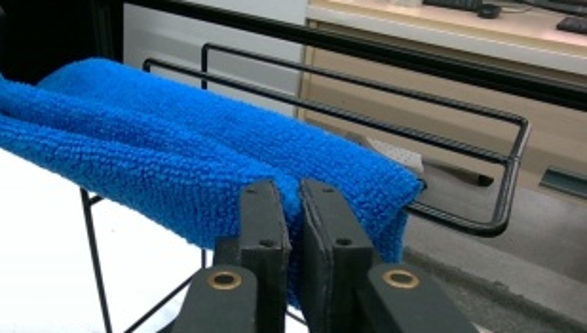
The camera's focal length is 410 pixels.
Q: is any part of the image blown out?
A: Yes, the white area at the lower left looks overexposed.
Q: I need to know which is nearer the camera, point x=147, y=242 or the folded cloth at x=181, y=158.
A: folded cloth at x=181, y=158
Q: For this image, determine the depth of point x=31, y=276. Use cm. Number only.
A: 40.3
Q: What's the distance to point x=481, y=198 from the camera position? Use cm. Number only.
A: 181.5
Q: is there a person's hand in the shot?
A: No, there's no hand in view.
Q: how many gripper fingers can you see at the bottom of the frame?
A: Two gripper fingers are visible.
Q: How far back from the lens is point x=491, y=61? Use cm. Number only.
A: 119.2
